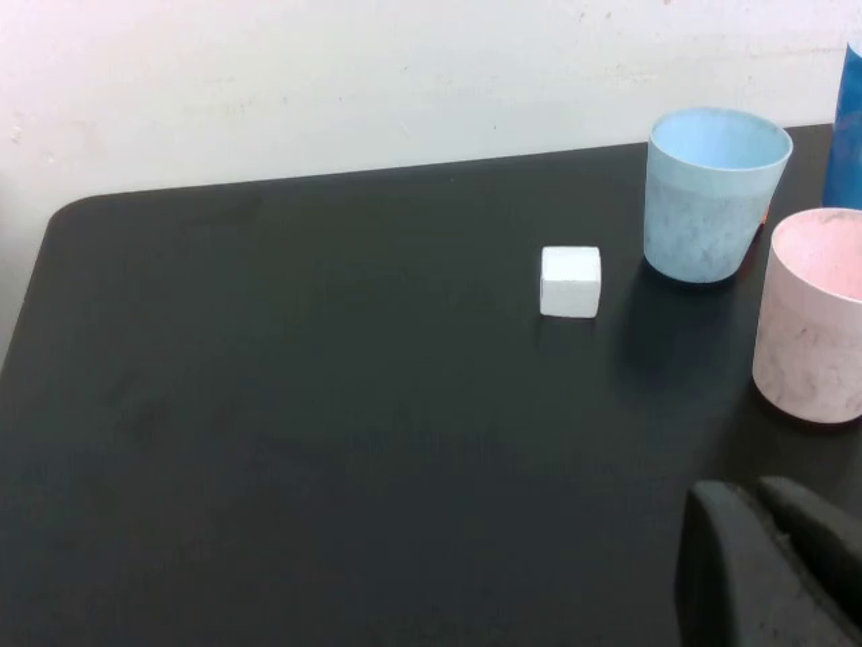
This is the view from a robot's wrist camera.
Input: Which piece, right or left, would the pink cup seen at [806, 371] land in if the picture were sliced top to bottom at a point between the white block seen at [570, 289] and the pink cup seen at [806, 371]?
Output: right
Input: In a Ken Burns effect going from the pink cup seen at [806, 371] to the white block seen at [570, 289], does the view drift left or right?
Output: left
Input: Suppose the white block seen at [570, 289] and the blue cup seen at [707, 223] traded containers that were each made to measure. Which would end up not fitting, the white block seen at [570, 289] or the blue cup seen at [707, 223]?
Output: the blue cup
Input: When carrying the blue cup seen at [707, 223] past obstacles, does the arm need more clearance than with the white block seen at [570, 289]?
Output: yes
